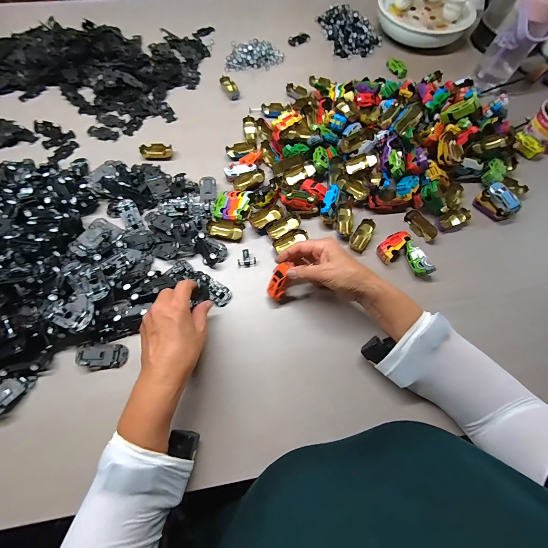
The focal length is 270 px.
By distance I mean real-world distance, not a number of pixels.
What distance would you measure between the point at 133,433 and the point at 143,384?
0.05 metres

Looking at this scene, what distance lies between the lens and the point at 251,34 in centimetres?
73.0

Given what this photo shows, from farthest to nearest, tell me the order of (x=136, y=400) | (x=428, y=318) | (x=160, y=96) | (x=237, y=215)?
(x=160, y=96), (x=237, y=215), (x=428, y=318), (x=136, y=400)

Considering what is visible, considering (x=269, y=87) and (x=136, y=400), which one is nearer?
(x=136, y=400)

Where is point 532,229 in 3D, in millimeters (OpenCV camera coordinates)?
(499, -86, 513)

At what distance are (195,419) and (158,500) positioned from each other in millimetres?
95

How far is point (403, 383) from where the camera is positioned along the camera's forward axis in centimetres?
35.6

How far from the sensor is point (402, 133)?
53.6 cm

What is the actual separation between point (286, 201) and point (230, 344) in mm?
263

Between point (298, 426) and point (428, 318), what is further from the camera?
point (298, 426)

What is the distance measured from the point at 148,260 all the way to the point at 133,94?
425 millimetres

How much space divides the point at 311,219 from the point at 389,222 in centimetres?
14.8

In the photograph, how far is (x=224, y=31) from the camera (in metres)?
0.73

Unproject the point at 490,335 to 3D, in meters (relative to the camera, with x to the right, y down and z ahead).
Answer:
(0.565, 0.161, 0.692)

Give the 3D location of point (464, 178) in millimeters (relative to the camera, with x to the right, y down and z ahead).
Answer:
(385, -194, 536)

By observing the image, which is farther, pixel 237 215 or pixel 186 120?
pixel 186 120

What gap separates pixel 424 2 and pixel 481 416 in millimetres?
1025

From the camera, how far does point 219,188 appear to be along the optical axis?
52.0 cm

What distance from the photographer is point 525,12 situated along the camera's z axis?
0.52 meters

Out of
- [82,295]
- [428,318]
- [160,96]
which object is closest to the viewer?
[428,318]

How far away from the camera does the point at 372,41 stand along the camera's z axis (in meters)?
0.70

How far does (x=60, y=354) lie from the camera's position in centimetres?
39.9

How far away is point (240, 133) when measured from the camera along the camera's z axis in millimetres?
583
